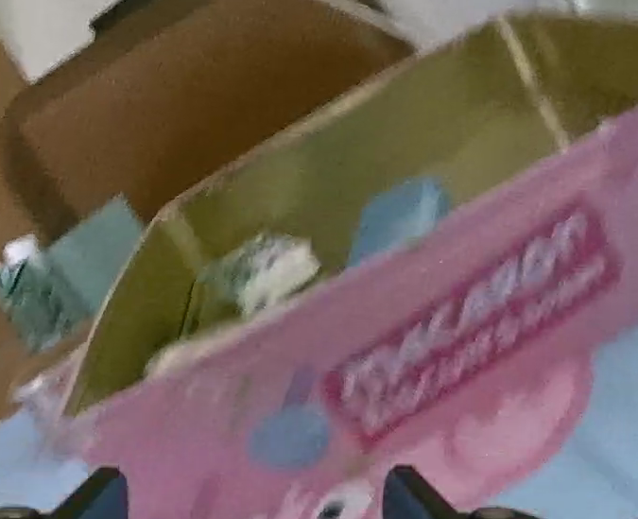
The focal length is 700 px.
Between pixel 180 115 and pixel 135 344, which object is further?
pixel 180 115

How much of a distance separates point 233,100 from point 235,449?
0.414m

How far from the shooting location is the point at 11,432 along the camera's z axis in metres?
0.494

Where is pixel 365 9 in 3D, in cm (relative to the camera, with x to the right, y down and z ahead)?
(4.4, -22.4, 60.0)

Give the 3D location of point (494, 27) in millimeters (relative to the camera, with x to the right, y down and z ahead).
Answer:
(124, -162, 461)

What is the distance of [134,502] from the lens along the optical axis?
234 millimetres

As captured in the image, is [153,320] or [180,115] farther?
[180,115]

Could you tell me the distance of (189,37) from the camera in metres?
0.568

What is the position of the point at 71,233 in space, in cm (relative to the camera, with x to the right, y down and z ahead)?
(-19.6, -2.3, 53.2)

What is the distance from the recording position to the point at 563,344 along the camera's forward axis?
0.717 feet

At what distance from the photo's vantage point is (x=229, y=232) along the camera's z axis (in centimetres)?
50.8

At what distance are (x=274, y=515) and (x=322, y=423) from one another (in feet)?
0.140

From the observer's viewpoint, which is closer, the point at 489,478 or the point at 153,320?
the point at 489,478

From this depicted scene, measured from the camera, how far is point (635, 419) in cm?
18.5

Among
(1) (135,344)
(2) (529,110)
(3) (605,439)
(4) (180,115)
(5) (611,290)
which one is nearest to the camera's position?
(3) (605,439)

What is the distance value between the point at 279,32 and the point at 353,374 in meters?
0.436

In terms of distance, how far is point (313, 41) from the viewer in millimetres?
592

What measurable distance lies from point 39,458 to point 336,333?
285mm

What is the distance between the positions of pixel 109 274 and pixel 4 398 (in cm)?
18.0

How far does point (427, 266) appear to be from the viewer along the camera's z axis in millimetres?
206

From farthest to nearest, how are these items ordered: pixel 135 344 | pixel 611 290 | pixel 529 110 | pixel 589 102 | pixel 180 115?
1. pixel 180 115
2. pixel 529 110
3. pixel 589 102
4. pixel 135 344
5. pixel 611 290

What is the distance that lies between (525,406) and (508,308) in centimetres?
3.3

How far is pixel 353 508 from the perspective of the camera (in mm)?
218
